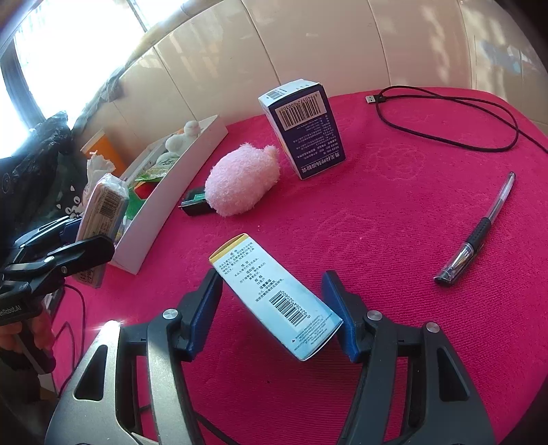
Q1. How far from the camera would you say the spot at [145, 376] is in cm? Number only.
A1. 11.9

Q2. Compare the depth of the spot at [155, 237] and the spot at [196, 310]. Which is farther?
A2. spot at [155, 237]

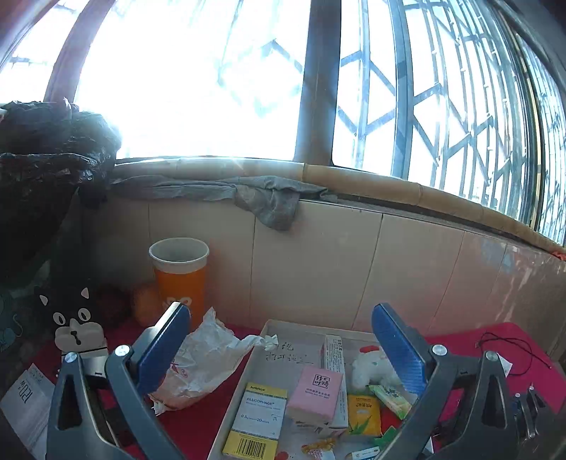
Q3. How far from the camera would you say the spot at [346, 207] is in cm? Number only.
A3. 31.8

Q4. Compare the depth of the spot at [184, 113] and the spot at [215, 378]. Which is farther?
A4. spot at [184, 113]

